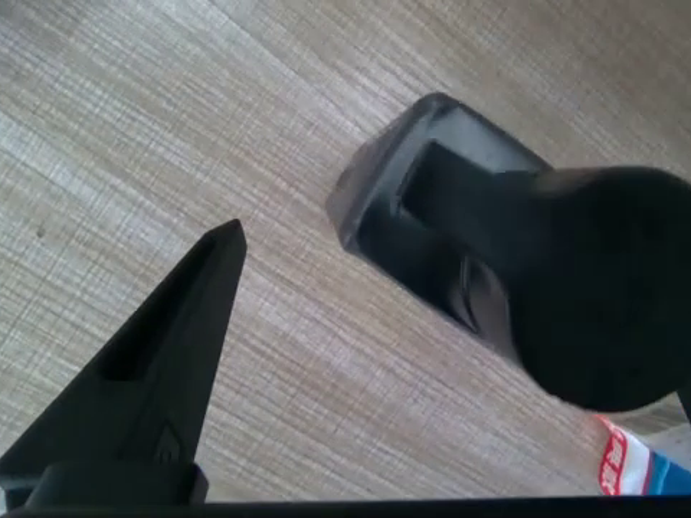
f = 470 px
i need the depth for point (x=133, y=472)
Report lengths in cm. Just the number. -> 6.4
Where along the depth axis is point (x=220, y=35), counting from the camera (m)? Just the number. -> 0.181
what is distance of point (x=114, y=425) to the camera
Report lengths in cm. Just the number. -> 7.1
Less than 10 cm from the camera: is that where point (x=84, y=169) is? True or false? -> False
